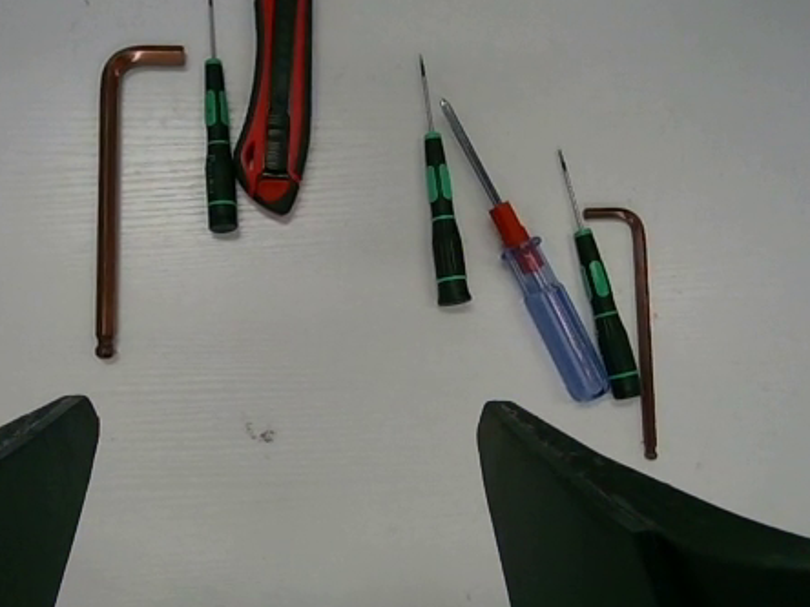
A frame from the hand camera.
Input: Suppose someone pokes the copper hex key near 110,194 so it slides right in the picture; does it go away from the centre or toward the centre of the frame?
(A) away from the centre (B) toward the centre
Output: B
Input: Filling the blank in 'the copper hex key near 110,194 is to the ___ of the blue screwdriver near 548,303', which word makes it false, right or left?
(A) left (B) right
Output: B
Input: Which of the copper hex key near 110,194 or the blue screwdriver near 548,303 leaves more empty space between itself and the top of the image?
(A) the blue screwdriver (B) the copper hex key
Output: A
